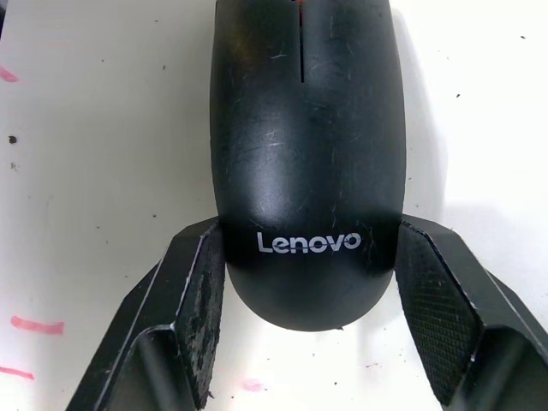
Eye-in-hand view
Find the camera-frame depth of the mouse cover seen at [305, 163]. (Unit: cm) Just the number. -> 8.2
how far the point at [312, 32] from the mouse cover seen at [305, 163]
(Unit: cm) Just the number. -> 3.4
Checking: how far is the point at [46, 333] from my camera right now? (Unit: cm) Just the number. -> 13.6
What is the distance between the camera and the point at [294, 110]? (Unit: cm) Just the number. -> 8.3
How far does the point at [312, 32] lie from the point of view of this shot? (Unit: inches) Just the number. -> 3.4
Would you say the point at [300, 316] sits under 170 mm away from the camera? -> yep
